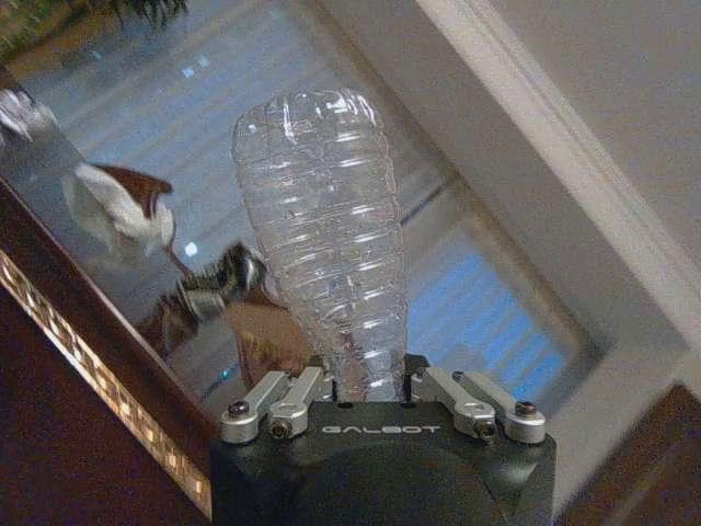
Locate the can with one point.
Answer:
(225, 284)

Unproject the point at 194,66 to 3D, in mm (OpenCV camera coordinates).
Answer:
(-837, -1108, 2361)

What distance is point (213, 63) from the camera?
7.804ft

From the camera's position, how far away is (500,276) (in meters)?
2.751

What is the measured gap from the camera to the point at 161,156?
2.323m

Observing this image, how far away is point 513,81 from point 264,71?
1378 mm

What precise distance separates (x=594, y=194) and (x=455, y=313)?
1.053m

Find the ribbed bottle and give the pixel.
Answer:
(324,241)

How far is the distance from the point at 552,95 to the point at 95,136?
89.42 inches

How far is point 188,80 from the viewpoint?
92.66 inches

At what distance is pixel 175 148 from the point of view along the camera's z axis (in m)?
2.333

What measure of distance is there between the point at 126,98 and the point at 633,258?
267.1 cm

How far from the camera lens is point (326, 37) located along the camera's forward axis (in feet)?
8.364

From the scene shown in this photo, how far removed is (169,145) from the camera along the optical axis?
2.331 m

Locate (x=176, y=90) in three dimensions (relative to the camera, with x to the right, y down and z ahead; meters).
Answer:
(-0.927, -0.966, 2.342)

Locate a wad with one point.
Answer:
(115, 214)

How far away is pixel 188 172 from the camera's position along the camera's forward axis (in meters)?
2.339
